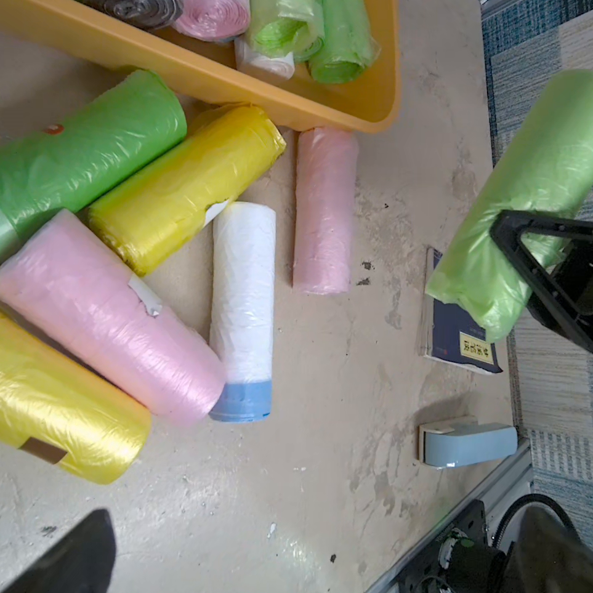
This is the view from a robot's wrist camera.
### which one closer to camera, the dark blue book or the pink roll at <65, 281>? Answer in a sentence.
The pink roll is closer to the camera.

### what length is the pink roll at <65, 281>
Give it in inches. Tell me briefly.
around 5.0in

